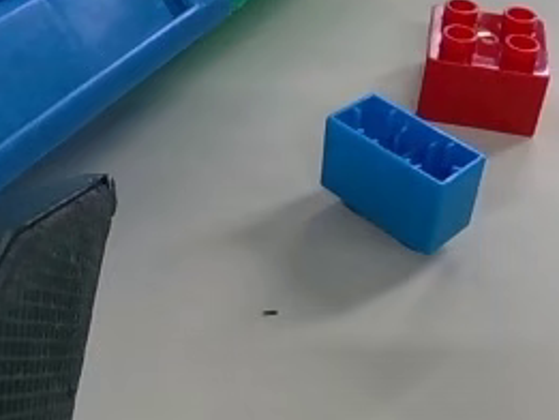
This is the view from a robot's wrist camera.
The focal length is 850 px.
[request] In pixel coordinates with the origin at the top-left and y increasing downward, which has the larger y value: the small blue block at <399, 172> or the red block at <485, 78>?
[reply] the small blue block
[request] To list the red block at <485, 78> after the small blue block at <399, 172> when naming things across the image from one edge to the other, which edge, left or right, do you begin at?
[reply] left
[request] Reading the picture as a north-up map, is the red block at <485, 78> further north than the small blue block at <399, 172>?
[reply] yes
